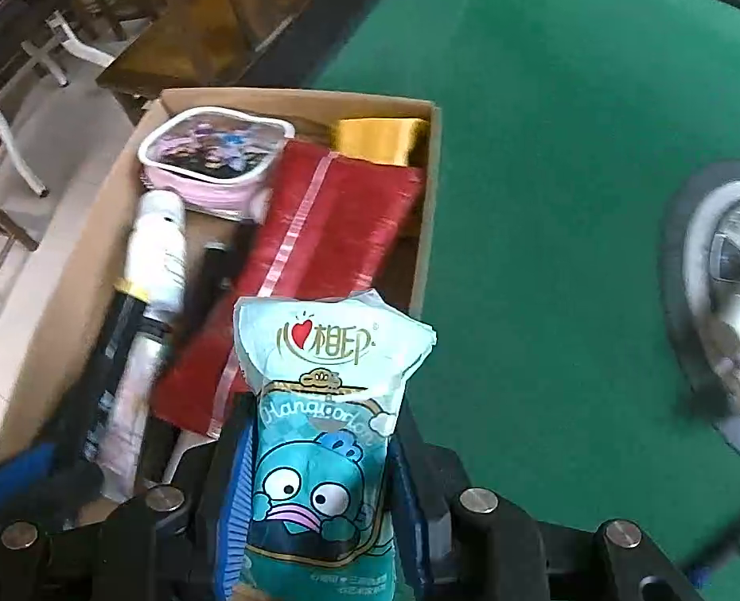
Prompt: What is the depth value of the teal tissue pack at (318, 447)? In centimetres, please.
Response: Roughly 9.8 cm.

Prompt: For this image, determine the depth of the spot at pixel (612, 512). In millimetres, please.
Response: The spot at pixel (612, 512) sits about 204 mm away.

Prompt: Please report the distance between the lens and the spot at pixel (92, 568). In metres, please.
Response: Maybe 0.060 m.

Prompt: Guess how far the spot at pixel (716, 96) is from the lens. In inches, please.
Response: Around 12.2 in.

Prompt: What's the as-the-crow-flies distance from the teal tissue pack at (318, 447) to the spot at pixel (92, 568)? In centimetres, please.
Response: My estimate is 5.1 cm.

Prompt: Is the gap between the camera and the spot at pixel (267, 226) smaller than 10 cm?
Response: nope

